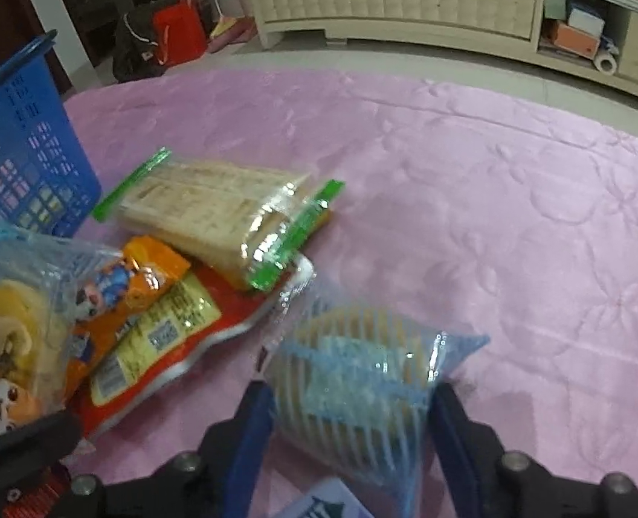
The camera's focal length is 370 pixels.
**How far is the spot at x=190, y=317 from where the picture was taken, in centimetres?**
14.9 cm

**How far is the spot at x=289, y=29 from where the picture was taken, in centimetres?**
137.4 cm

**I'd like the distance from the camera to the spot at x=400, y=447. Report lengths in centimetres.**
9.8 cm

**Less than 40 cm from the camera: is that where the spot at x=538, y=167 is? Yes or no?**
yes

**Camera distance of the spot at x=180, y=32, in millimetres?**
1508 mm

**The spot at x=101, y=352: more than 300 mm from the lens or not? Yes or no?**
no

